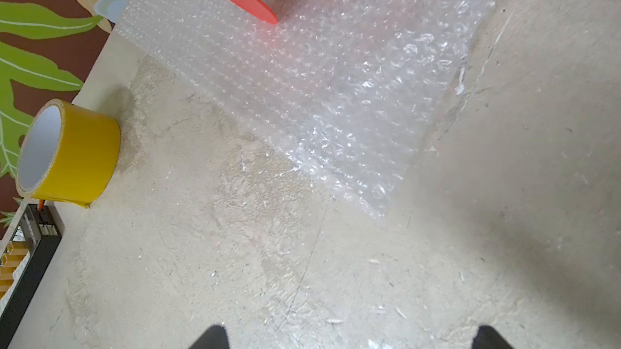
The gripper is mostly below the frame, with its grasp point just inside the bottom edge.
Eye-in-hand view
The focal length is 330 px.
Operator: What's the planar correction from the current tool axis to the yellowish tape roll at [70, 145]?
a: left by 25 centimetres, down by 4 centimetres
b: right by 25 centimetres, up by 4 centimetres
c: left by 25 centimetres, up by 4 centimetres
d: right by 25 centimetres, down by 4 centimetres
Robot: a
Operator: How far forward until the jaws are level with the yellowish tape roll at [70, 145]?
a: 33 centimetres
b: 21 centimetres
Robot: b
